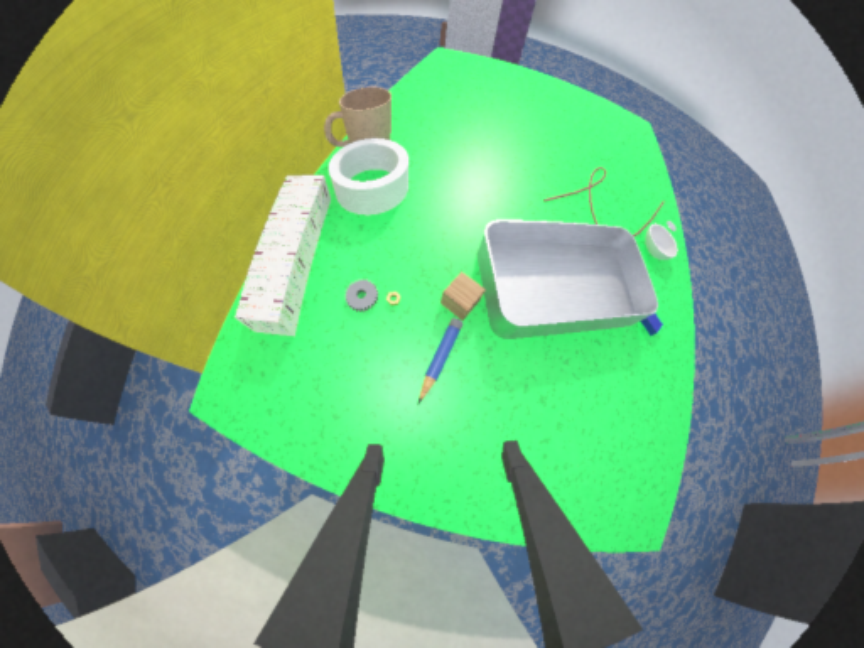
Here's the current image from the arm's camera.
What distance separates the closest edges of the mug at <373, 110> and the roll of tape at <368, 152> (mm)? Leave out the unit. 11
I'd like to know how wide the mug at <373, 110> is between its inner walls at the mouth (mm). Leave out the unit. 68
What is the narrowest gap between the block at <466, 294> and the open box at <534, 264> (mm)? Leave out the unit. 6
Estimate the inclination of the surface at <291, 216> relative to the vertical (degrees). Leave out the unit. 90
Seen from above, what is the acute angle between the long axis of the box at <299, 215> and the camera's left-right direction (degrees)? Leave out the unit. 86
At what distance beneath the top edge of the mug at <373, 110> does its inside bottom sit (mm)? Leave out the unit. 88
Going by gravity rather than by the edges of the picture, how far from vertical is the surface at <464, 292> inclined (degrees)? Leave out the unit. 89
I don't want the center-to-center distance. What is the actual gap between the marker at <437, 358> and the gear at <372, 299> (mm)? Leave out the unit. 79
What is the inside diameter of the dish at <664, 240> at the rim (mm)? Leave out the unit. 56
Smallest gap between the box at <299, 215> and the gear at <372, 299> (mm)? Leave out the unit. 51
